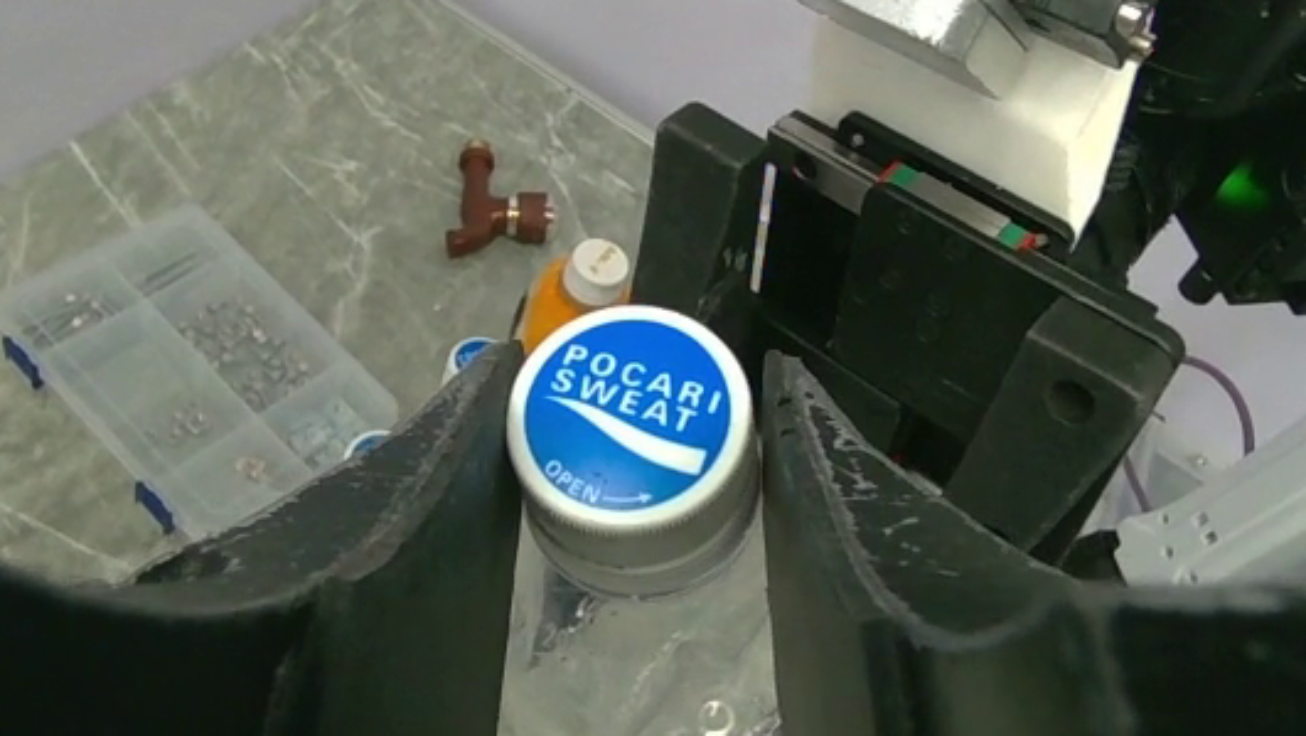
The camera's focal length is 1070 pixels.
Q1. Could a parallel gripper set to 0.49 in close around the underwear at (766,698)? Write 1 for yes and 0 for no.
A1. I can't tell, because I don't see any underwear.

Q2. How much jaw opening does the blue cap at (630,412) require, in inches? Tell me briefly.
A2. It measures about 1.1 in.

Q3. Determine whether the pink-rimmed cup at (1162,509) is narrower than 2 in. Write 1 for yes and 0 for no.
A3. I don't see a pink-rimmed cup.

